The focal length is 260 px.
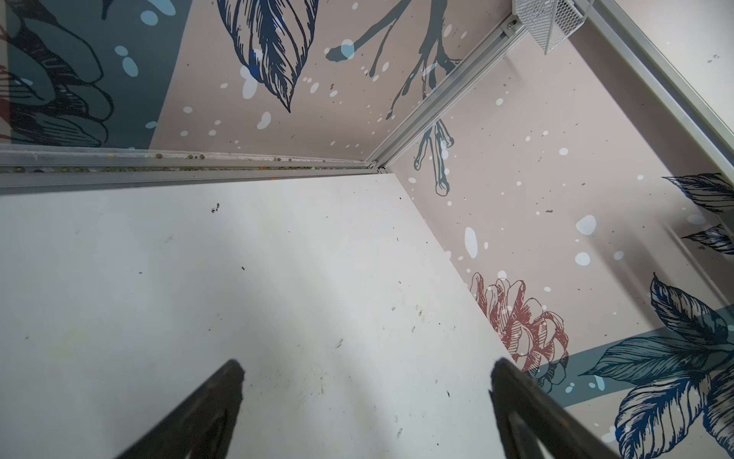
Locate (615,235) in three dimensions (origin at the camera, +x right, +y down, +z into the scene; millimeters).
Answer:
(449, 20, 461)

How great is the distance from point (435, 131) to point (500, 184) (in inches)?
6.93

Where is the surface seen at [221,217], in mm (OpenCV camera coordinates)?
(-132, -5, 236)

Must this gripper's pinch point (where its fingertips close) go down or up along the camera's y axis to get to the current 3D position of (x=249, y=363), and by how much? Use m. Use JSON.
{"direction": "down", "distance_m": 0.046}

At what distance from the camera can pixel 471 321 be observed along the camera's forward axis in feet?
1.586

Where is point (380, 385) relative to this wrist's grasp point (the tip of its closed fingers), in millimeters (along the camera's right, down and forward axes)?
(16, 104, 169)

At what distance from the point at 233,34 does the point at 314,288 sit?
0.232 meters

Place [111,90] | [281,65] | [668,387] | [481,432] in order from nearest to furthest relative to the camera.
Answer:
[111,90]
[281,65]
[481,432]
[668,387]

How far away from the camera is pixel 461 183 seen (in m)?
0.572

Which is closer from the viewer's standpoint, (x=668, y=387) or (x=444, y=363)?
(x=444, y=363)

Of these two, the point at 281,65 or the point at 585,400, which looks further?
the point at 585,400

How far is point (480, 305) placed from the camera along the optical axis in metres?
0.590

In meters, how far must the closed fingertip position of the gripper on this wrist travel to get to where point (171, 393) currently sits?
0.137

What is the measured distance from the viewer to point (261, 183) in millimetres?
292

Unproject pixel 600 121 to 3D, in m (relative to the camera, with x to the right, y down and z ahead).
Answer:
(0.406, -0.165, 0.445)

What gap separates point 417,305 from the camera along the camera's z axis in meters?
0.386

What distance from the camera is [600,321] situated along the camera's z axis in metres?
0.491

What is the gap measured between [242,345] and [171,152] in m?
0.223

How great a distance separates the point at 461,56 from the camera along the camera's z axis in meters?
0.484

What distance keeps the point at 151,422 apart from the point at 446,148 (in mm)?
587

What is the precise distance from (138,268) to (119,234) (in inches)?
1.03

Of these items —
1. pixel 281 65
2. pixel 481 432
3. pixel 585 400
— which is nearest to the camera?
pixel 281 65

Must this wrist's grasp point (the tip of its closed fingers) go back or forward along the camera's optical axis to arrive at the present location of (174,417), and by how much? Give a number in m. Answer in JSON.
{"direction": "back", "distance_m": 0.026}

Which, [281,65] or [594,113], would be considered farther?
[594,113]

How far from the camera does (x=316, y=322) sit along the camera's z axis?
0.250 meters

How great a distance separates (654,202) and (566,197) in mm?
119

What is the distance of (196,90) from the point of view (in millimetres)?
249
